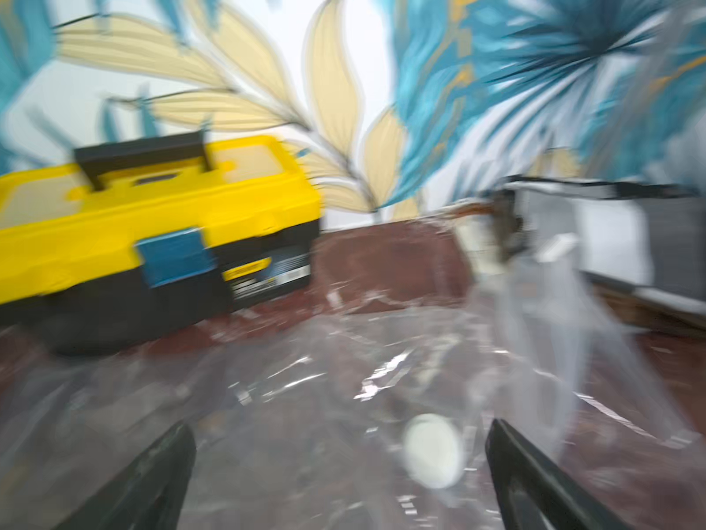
I want to know how far the surface at (429, 400) is from the surface at (281, 438).
~17.4 cm
Tell me how far into the scene the surface at (211, 502) sits, measured from the camera.
~27.2 cm
Please tell me the depth of the surface at (538, 382) as seen from the camera.
~38.5 cm
If I'm looking through this camera, how far away is the surface at (281, 438)?
~31.5 cm
